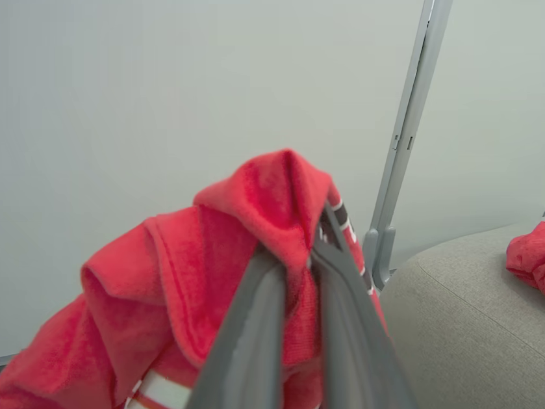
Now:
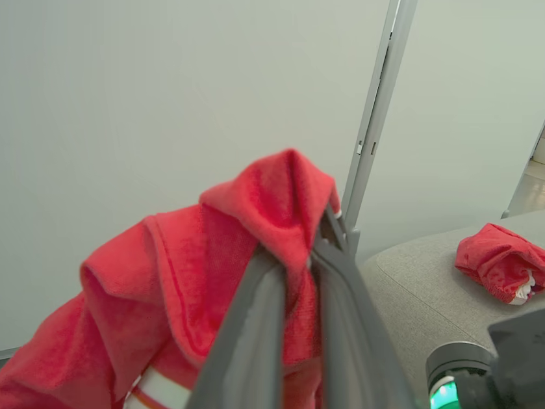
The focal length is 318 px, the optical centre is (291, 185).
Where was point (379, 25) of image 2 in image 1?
[416, 14]
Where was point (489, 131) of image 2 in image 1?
[532, 122]
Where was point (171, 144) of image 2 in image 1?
[206, 143]
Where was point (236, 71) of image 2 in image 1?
[269, 67]
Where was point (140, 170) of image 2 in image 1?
[176, 170]
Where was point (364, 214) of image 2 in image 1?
[400, 212]
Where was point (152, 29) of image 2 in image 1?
[186, 28]
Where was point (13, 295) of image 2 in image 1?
[56, 295]
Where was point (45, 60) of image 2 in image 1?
[83, 63]
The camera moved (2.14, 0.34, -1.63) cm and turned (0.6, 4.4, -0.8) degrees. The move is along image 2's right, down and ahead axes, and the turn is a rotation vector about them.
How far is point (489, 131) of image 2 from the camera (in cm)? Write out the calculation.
In image 1: (532, 122)
Lens distortion: small
Corrected for the turn = (532, 122) rotated by (-0.6, -4.4, 0.8) degrees = (496, 132)
Parallax in x = 496 - 489 = 7 px, too small to triangulate
Estimated depth: about 110.0 cm
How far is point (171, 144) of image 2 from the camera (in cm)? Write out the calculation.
In image 1: (206, 143)
Lens distortion: small
Corrected for the turn = (206, 143) rotated by (-0.6, -4.4, 0.8) degrees = (180, 144)
Parallax in x = 180 - 171 = 9 px, too small to triangulate
Estimated depth: about 56.6 cm
